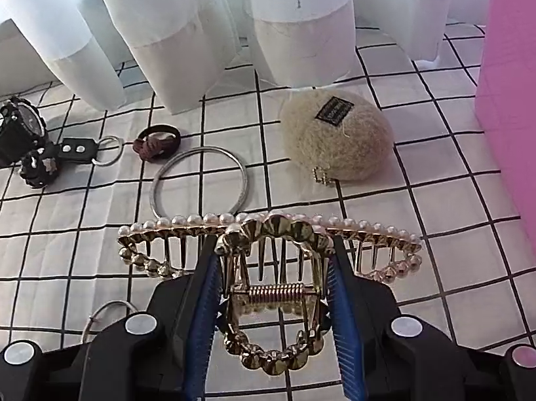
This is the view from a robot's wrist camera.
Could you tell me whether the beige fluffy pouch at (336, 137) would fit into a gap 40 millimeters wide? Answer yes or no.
no

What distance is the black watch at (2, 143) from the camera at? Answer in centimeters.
about 28.3 centimeters

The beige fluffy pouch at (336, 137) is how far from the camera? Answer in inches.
about 9.5 inches

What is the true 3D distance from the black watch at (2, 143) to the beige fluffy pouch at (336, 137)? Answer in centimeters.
about 26.8 centimeters

